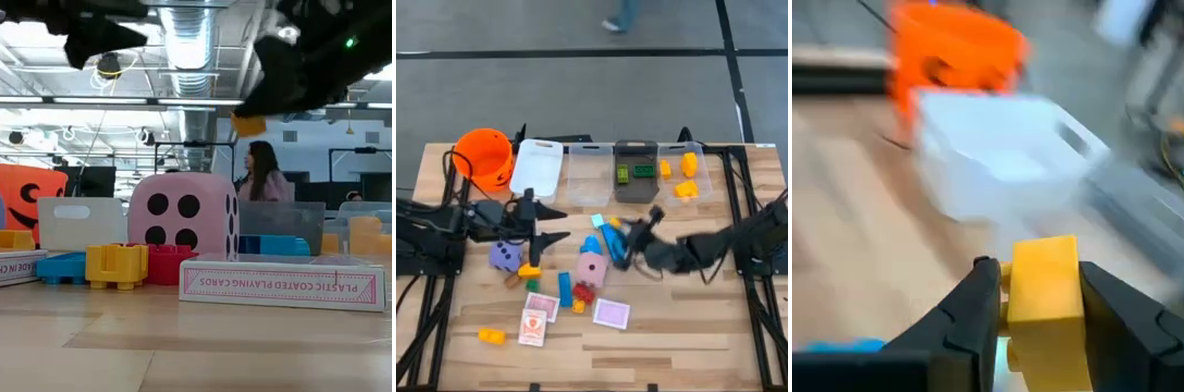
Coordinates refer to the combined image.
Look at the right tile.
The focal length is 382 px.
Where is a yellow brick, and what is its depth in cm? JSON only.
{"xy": [1045, 306], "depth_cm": 9.3}
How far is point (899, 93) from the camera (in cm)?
49.9
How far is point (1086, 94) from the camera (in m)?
3.647
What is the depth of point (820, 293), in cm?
28.3
